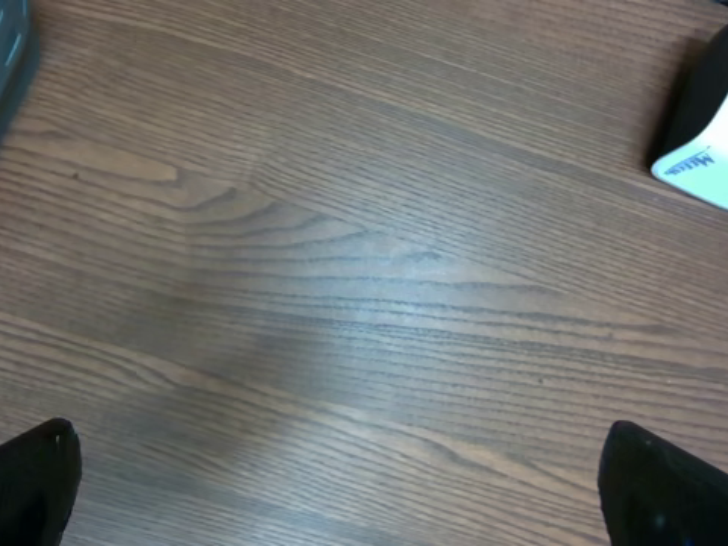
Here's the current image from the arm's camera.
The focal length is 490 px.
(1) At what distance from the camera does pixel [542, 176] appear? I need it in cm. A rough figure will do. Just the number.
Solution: 37
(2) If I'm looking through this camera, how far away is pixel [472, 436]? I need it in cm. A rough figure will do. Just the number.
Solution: 34
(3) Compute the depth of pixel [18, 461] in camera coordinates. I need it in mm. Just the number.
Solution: 74
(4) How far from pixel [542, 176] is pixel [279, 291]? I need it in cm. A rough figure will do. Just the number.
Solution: 21
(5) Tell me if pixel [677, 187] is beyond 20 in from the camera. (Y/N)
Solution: N
